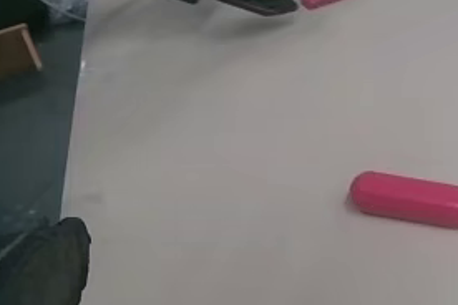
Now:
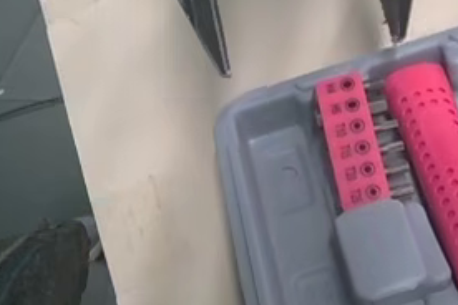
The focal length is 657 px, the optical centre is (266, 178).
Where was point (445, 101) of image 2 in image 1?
out of view
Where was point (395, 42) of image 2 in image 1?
out of view
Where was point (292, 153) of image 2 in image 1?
out of view
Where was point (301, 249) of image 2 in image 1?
out of view
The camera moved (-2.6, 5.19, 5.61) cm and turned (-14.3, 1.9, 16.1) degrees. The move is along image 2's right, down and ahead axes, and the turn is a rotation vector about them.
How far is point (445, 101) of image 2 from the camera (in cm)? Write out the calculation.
Same point in image 1: out of view, so can't triangulate
Estimated depth ~ 22.2 cm
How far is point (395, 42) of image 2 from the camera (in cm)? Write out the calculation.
Same point in image 1: out of view, so can't triangulate
Estimated depth ~ 23.6 cm
